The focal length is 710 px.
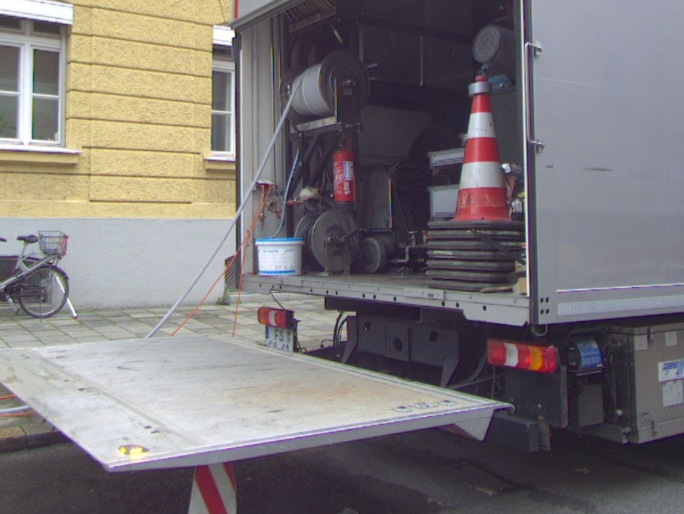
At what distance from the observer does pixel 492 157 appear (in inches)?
146

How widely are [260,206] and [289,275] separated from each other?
859 millimetres

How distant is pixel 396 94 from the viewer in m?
5.98

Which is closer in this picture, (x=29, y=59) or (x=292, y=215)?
(x=292, y=215)

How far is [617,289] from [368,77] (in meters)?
2.60

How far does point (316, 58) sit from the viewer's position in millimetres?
4855

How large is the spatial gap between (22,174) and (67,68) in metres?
1.45

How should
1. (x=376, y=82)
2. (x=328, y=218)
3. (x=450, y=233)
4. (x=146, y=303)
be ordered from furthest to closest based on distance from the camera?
(x=146, y=303), (x=376, y=82), (x=328, y=218), (x=450, y=233)

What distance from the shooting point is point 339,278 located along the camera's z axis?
169 inches

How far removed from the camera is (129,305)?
30.1 feet

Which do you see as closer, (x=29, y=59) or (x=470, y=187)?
(x=470, y=187)

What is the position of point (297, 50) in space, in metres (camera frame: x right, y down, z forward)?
(-0.32, -1.48, 5.26)

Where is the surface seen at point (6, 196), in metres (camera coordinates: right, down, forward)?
(-4.11, -0.69, 8.25)

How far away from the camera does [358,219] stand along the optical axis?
5.42 metres

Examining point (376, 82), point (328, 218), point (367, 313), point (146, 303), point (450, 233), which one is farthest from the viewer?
point (146, 303)

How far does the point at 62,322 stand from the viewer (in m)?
7.89

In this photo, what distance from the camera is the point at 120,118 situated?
9111mm

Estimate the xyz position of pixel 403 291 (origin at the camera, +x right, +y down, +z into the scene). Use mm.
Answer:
(311, 170, 3820)

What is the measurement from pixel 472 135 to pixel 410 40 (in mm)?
2136

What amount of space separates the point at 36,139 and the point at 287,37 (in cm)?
473

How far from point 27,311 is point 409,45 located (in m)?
5.64

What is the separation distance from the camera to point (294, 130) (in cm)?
533
